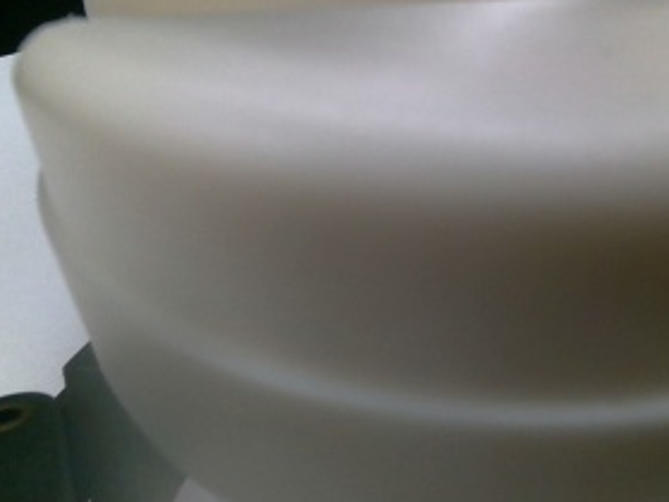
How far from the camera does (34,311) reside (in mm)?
180

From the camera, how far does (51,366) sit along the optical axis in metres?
0.161

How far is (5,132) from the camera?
28.8 cm

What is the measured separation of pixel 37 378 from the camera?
0.157 metres

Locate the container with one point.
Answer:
(455, 273)
